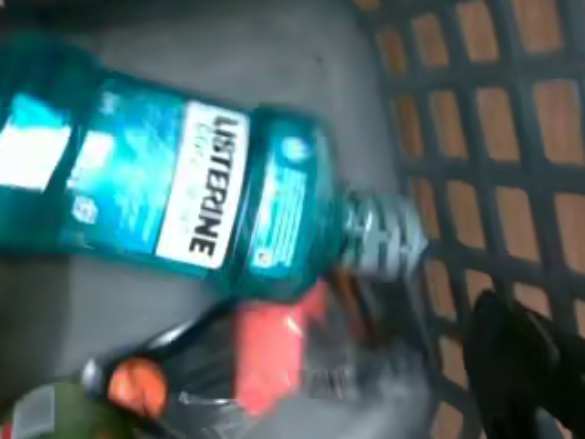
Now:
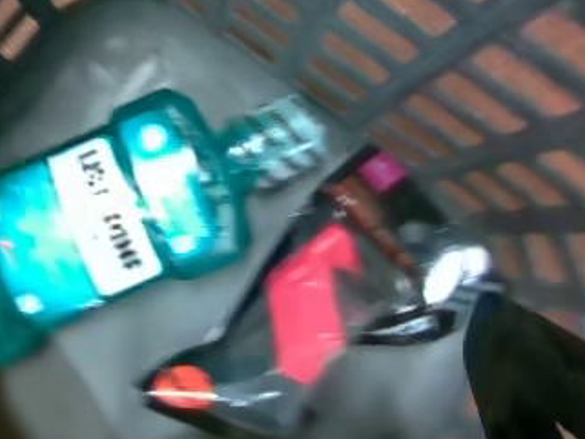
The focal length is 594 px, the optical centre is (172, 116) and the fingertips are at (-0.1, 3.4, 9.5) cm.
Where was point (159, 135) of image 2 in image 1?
[300, 152]
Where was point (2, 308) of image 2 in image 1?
[50, 194]
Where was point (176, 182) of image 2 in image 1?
[294, 201]
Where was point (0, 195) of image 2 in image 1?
[129, 98]
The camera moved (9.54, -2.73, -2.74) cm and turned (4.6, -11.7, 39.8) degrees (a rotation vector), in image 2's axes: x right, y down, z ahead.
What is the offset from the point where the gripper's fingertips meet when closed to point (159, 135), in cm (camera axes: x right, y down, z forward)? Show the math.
Same point in image 1: (300, 152)
Lens distortion: small
Corrected for the turn = (300, 152) rotated by (-4.6, 11.7, -39.8) degrees = (435, 61)
Shift in x = 435 − 159 = 276 px
Pixels from centre = 435 − 172 = 263 px
Depth = (focal length × move right − pixels from centre × move ahead) ÷ shift = (594 × 9.54 − 263 × (-2.74)) ÷ 276 = (5666.76 − (-720.62)) ÷ 276 = 6387.38 ÷ 276 = 23.1 cm
Right of the camera = (x − centre x) × depth ÷ focal length = (159 − 172) × 23.1 ÷ 594 = -0.5 cm
Down from the camera = (y − centre y) × depth ÷ focal length = (135 − 116) × 23.1 ÷ 594 = 0.7 cm
From the fingertips = (right, down, depth) − fingertips = (-0.5, 0.7, 23.1) − (-0.1, 3.4, 9.5) = (-0.4, -2.7, 13.6) cm
If I closed now, would that point be between the fingertips? no
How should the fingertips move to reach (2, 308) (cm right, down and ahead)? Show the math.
Same point in image 1: (50, 194)
Lens distortion: small
Corrected for the turn = (50, 194) rotated by (-4.6, 11.7, -39.8) degrees = (257, 259)
Shift in x = 257 − 2 = 255 px
Pixels from centre = 257 − 172 = 85 px
Depth = (focal length × move right − pixels from centre × move ahead) ÷ shift = (594 × 9.54 − 85 × (-2.74)) ÷ 255 = (5666.76 − (-232.9)) ÷ 255 = 5899.66 ÷ 255 = 23.1 cm
Right of the camera = (x − centre x) × depth ÷ focal length = (2 − 172) × 23.1 ÷ 594 = -6.6 cm
Down from the camera = (y − centre y) × depth ÷ focal length = (308 − 116) × 23.1 ÷ 594 = 7.5 cm
From the fingertips = (right, down, depth) − fingertips = (-6.6, 7.5, 23.1) − (-0.1, 3.4, 9.5) = (-6.5, 4.1, 13.6) cm
If I closed now, would that point be between the fingertips? no
